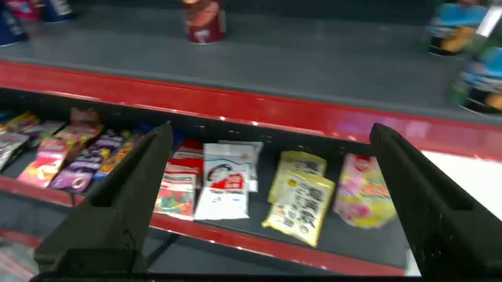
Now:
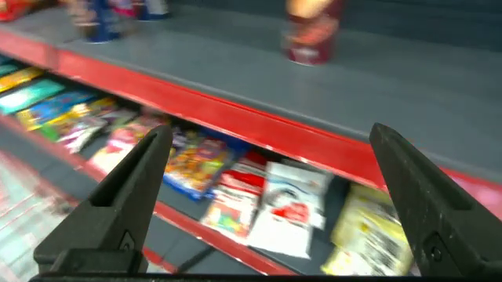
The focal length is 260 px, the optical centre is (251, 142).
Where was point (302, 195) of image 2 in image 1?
[236, 166]
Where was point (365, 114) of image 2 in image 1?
[247, 73]
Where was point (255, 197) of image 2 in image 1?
[195, 176]
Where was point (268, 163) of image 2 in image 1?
[204, 145]
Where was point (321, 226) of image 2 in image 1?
[255, 189]
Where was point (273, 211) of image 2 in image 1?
[213, 186]
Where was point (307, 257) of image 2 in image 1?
[246, 216]
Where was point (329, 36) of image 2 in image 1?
[215, 17]
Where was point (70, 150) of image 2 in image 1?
out of view
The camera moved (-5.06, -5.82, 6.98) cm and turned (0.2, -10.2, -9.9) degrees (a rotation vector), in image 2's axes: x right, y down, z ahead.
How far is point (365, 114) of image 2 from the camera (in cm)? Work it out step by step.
Same point in image 1: (247, 73)
Lens distortion: small
Corrected for the turn = (247, 73) rotated by (-0.2, 10.2, 9.9) degrees = (306, 77)
Disparity in x = 306 − 365 = -59 px
Pixels from centre = 306 − 251 = 55 px
Depth = (focal length × move right − pixels from centre × move ahead) / disparity = (260 × (-5.06) − 55 × 6.98) / (-59) = (-1315.6 − 383.9) / (-59) = -1699.5 / (-59) = 28.8 cm
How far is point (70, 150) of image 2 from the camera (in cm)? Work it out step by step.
Same point in image 1: out of view, so can't triangulate
Depth ≈ 84.0 cm
